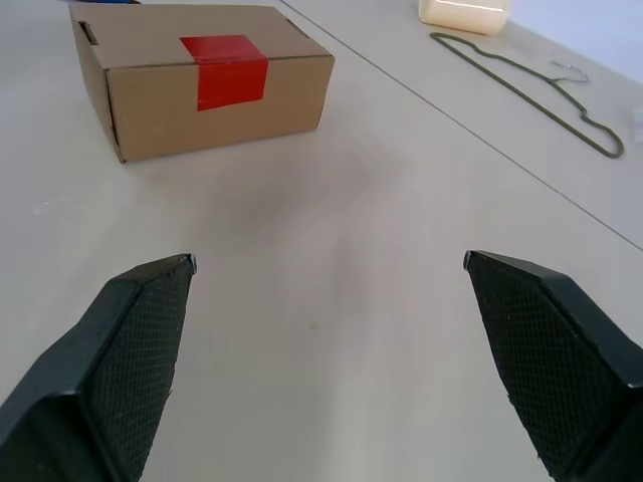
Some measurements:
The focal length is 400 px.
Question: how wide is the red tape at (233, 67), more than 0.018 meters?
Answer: yes

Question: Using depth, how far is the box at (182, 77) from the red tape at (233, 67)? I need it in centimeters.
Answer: 2.9

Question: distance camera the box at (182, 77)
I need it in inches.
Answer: 8.4

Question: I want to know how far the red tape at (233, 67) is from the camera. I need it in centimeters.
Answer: 22.4

